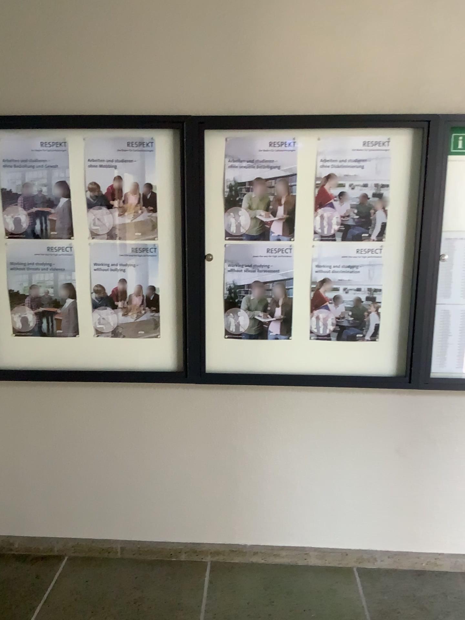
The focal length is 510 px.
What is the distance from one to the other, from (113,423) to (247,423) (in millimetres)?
614

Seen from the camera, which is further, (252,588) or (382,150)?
(252,588)

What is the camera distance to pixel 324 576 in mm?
2305

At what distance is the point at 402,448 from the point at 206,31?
196 cm

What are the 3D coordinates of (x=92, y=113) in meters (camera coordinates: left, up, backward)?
(0.58, 0.78, -2.12)

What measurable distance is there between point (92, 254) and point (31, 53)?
2.77 feet

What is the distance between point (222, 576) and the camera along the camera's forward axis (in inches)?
90.7

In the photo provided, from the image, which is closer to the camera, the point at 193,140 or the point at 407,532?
the point at 193,140

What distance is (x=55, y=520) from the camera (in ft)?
8.10

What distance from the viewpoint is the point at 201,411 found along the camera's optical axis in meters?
2.34

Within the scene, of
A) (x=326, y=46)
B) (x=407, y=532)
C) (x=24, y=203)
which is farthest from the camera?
(x=407, y=532)

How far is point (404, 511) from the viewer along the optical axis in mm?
2377

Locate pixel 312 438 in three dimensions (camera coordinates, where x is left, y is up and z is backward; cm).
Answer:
(-37, -61, -234)

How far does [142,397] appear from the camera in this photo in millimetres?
2344

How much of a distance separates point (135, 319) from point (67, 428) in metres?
0.62

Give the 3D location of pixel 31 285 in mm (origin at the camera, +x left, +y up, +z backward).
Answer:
(881, 77, -2266)

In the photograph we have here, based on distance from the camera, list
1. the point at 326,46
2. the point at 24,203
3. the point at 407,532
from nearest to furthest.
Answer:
1. the point at 326,46
2. the point at 24,203
3. the point at 407,532

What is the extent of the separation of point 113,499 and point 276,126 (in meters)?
1.83

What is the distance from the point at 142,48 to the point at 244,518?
2.11m

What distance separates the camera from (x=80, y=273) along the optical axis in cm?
224

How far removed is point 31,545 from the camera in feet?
8.07

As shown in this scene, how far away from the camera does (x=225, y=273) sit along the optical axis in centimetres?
221

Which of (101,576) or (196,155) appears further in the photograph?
(101,576)
